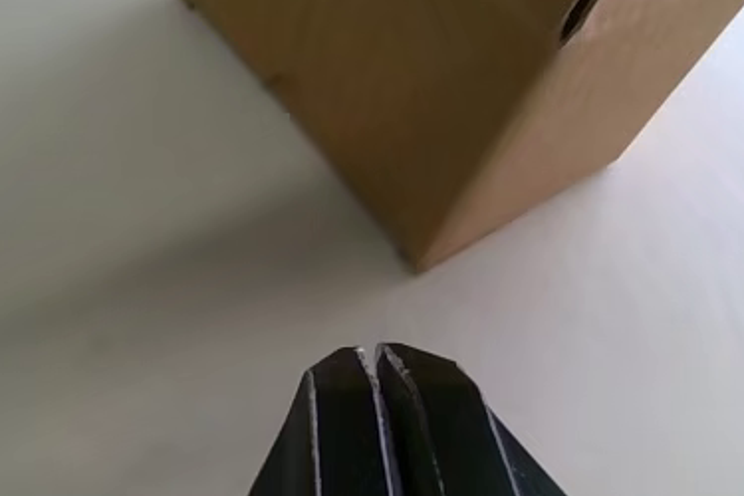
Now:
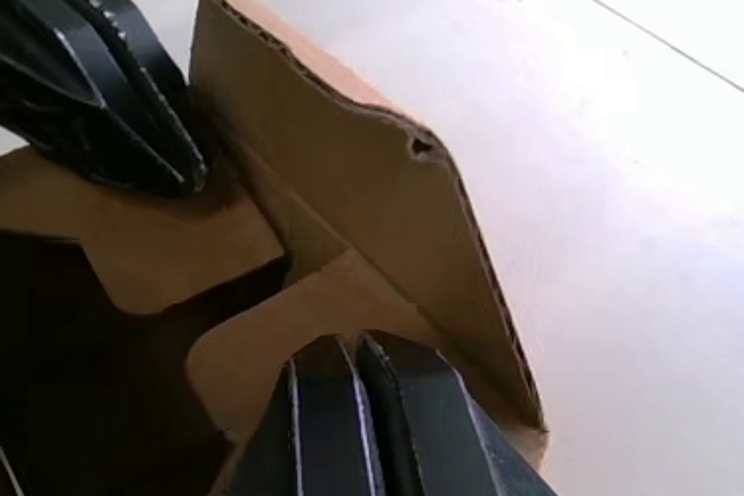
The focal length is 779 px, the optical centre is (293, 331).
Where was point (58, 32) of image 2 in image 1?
out of view
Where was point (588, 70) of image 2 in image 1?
out of view
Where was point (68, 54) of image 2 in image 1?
out of view
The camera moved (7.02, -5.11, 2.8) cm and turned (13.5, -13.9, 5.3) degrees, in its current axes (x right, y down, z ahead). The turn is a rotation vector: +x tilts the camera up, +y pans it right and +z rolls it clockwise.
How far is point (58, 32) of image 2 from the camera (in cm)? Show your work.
In image 1: out of view, so can't triangulate
Depth by eye ~ 12.2 cm
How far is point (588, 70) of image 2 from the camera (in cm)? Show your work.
In image 1: out of view, so can't triangulate
Depth by eye ~ 23.3 cm
